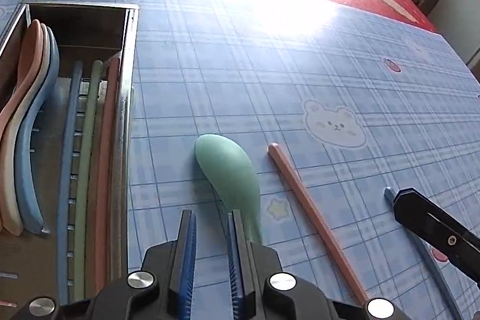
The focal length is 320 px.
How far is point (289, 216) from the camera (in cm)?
20.5
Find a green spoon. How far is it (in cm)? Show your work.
Position in the image: (227, 167)
Edges: (207, 134), (260, 220)
Apparent span = sqrt((260 - 207)^2 + (220 - 134)^2) = 101 px
True span: about 6.4 cm
Depth = focal length * true span / apparent span = 320 * 6.4 / 101 = 20.3 cm
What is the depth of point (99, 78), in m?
0.225
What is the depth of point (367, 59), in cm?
36.2
